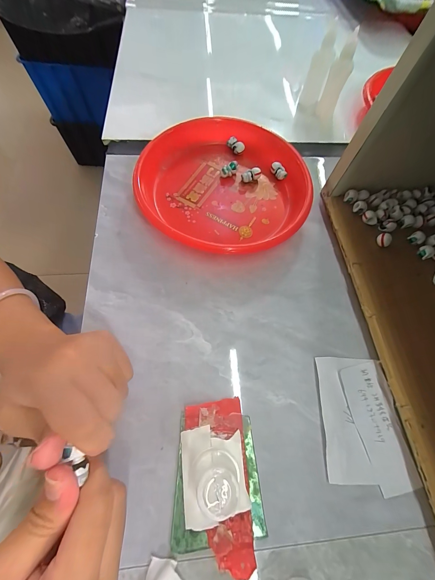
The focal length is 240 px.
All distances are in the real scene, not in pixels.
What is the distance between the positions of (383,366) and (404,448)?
0.068 m

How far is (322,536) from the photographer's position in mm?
180

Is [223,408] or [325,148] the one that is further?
[325,148]

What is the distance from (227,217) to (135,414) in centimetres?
22.0

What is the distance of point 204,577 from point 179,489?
54 millimetres

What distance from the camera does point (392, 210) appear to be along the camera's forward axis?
0.909ft

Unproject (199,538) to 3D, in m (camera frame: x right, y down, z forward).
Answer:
(-0.013, 0.176, 0.173)

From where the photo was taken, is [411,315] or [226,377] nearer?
[226,377]

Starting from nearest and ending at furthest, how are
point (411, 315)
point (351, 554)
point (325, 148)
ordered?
point (351, 554)
point (411, 315)
point (325, 148)

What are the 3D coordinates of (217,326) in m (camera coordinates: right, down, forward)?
(0.000, 0.035, 0.236)

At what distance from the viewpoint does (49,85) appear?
978mm

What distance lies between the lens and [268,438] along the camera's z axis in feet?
0.663

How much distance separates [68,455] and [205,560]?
12.7 cm

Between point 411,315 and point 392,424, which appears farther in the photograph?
point 411,315

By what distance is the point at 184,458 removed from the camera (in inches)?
7.44

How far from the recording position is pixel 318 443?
20.2cm

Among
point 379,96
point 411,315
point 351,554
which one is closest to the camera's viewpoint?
point 351,554

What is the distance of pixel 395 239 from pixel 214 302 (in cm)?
21.4

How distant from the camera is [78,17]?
2.496 feet

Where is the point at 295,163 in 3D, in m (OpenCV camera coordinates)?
(0.095, -0.153, 0.295)

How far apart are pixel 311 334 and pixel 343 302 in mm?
52

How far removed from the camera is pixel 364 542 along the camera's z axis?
18.1cm

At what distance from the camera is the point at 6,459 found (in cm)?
23.7
